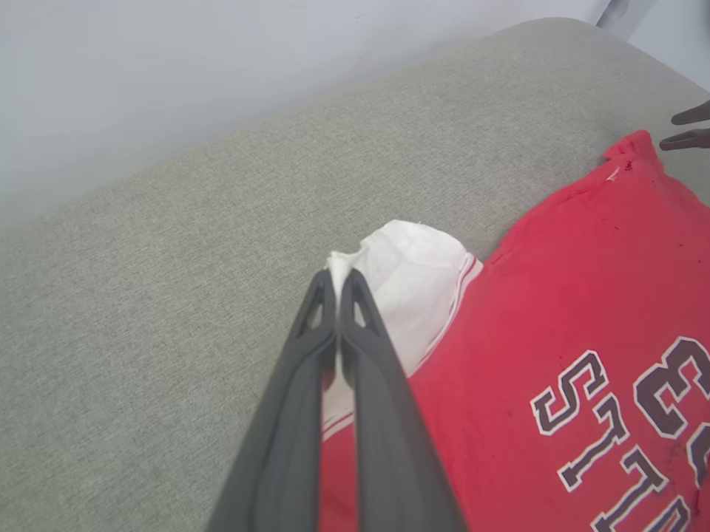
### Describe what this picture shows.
Dark gripper fingers hold the white part of a red garment with lettering on a grey fabric surface, while another dark gripper is partly visible near the right edge.

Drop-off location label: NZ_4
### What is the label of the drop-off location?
The drop-off location is labelled NZ_4.

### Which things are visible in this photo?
A red and white garment with lettering, a grey fabric surface, a pale background and dark gripper fingers are in view.

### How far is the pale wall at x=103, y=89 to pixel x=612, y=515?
0.575 meters

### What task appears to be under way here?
Grippers seem to be handling a piece of clothing, perhaps to fold or spread it out.

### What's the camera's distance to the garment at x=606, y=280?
0.281 meters

